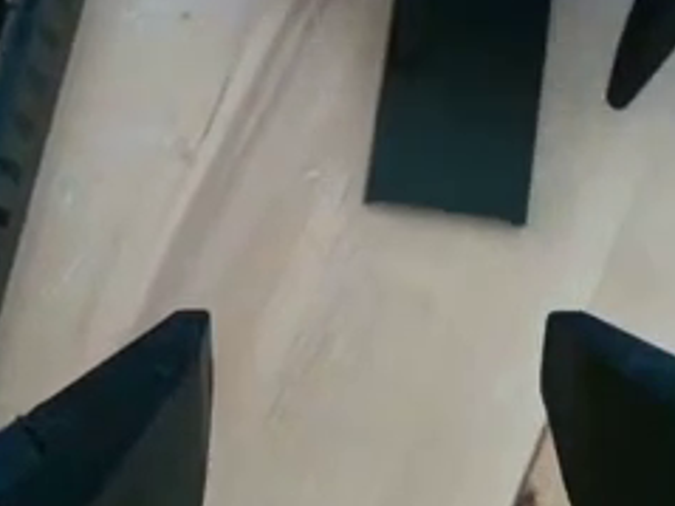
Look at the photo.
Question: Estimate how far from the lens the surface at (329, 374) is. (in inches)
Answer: 11.1 in.

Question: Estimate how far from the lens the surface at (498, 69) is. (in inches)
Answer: 11.8 in.

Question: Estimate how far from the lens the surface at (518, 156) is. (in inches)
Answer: 11.7 in.

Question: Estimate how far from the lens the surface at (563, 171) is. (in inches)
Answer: 11.8 in.

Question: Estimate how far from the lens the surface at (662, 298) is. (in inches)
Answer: 11.7 in.

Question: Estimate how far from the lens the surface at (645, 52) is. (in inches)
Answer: 10.6 in.

